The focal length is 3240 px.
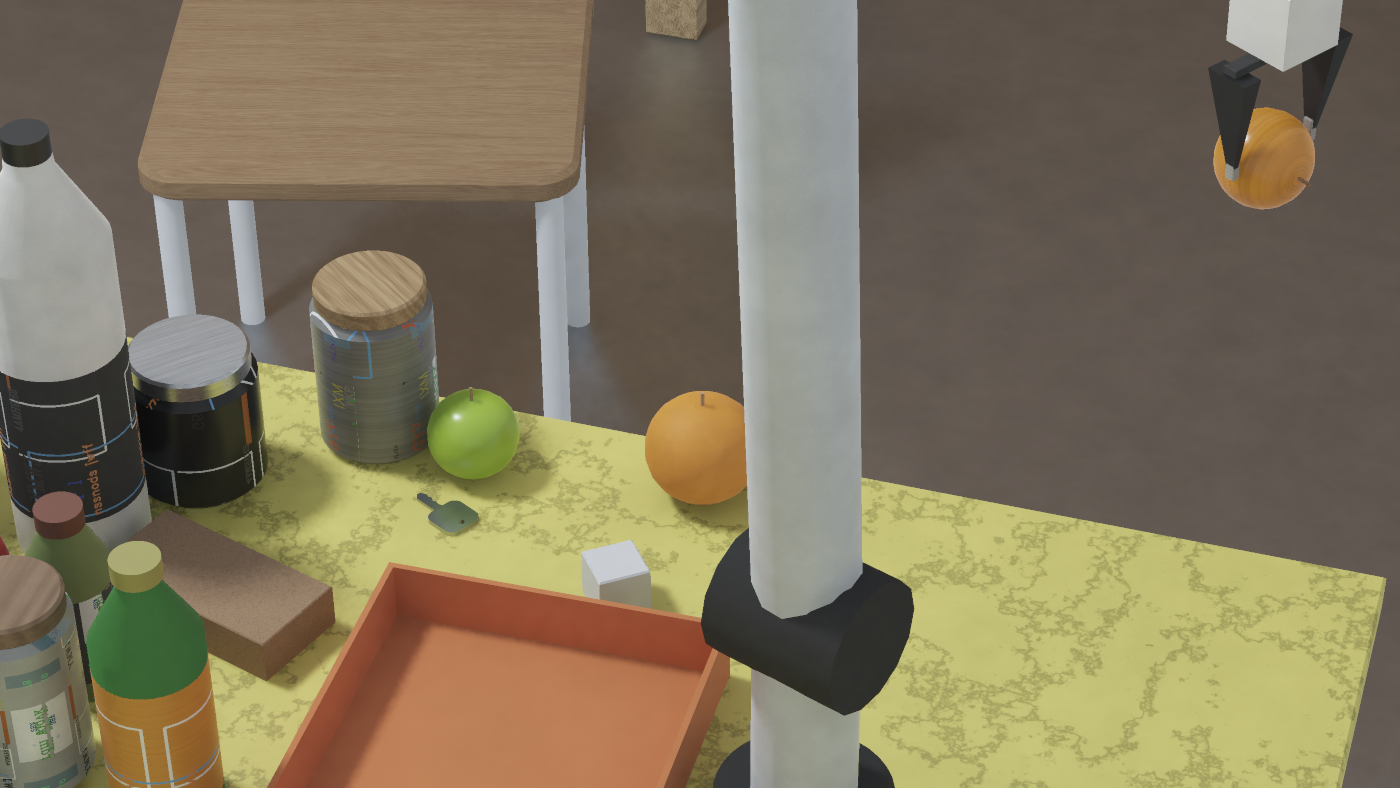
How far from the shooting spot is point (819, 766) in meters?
1.845

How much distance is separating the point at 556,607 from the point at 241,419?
0.262 m

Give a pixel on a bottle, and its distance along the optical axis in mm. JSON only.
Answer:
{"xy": [152, 680], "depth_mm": 1835}

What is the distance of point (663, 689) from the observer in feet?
6.598

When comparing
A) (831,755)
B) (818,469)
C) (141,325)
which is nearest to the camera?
(818,469)

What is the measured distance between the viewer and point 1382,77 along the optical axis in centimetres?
420.0

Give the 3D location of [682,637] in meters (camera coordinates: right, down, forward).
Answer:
(-0.011, 0.151, 2.012)

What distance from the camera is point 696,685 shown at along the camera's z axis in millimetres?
2014

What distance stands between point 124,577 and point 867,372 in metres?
1.957

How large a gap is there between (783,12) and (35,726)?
2.232ft

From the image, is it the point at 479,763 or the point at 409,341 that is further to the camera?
the point at 409,341

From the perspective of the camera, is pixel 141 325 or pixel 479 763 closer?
pixel 479 763

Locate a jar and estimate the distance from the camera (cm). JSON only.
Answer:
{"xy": [198, 411], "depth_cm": 210.4}

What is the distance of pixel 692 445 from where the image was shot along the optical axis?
2.114 m

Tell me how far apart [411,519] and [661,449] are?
0.572ft

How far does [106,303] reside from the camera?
2008 millimetres

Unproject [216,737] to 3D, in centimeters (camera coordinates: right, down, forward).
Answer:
(-28.4, 20.2, 190.4)

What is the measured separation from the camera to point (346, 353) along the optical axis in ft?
7.002

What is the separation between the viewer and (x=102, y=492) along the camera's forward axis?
81.73 inches
